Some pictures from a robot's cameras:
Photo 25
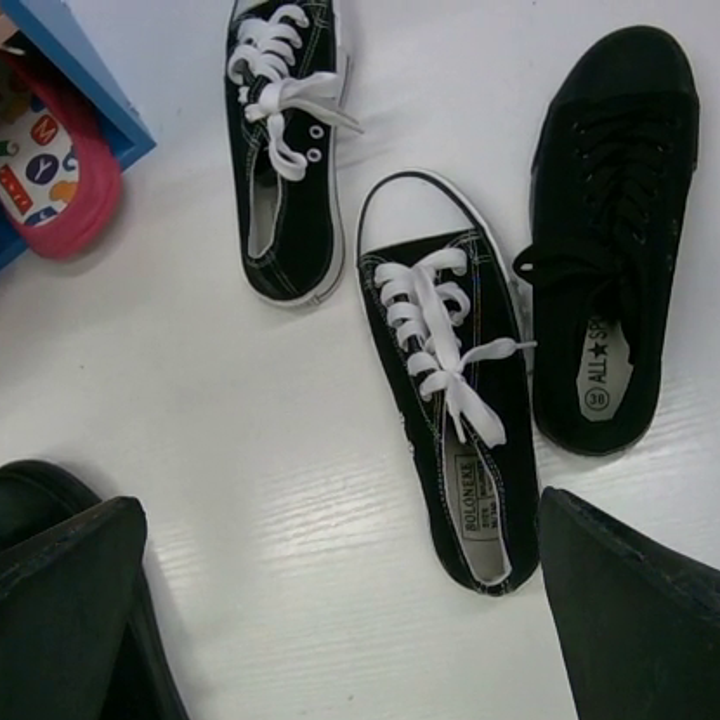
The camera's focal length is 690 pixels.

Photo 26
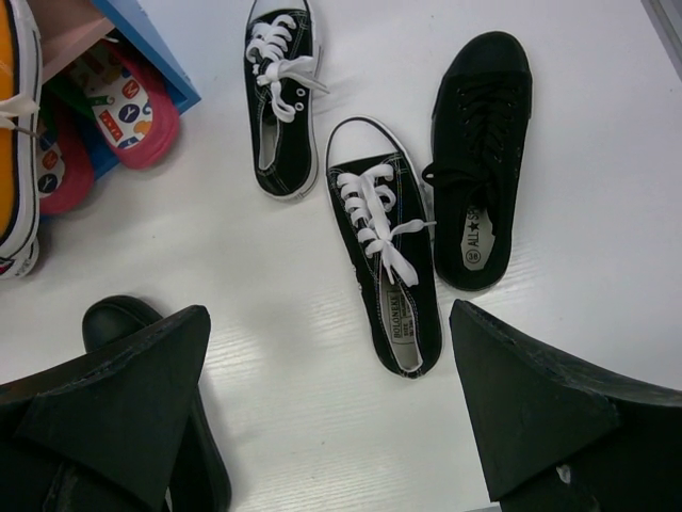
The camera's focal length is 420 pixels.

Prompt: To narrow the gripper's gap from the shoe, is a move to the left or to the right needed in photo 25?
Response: Right

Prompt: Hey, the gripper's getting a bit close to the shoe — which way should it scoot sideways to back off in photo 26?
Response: Left

